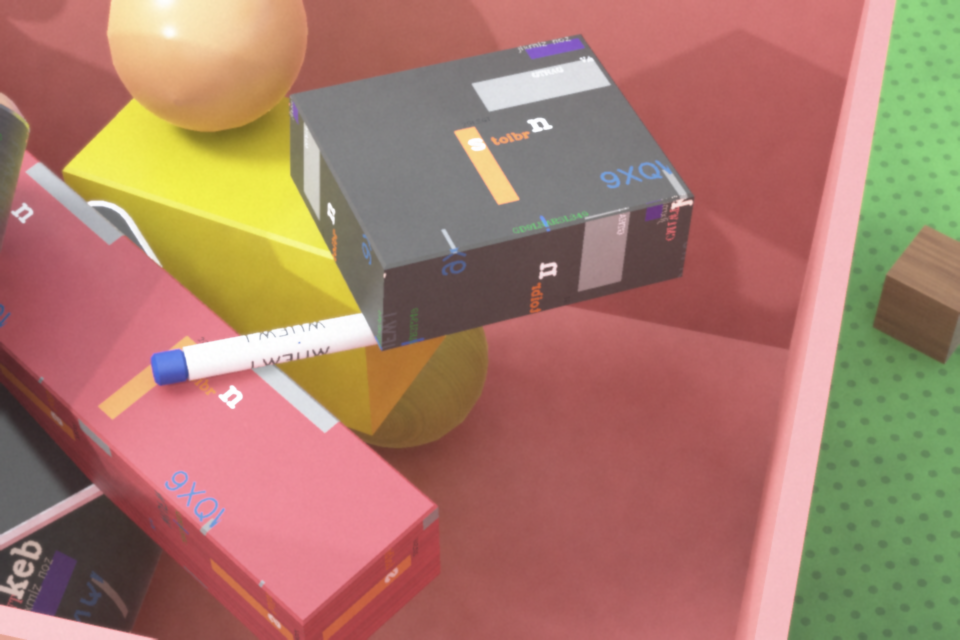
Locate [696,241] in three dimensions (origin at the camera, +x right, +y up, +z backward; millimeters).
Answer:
(72, 26, -762)

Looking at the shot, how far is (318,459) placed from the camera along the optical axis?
22.59 inches

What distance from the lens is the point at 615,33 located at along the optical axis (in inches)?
27.57

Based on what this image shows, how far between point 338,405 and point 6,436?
10.3 centimetres

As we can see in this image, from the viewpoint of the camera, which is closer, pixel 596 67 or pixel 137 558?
pixel 596 67

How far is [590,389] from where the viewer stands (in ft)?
2.558

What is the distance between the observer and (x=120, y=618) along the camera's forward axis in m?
0.668

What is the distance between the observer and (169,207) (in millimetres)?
647

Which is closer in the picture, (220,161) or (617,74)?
(220,161)

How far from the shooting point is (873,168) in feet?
2.803

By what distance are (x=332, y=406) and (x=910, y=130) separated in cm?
30.1

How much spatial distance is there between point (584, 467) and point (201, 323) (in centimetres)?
20.0

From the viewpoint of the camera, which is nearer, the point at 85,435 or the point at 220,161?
the point at 85,435

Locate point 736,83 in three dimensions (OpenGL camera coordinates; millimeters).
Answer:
(79, 73, -704)

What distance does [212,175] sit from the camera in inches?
25.74

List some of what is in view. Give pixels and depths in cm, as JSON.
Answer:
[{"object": "box", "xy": [486, 189], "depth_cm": 58.5}]

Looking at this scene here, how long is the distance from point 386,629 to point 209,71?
0.191 m

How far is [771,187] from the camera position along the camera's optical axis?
2.412ft
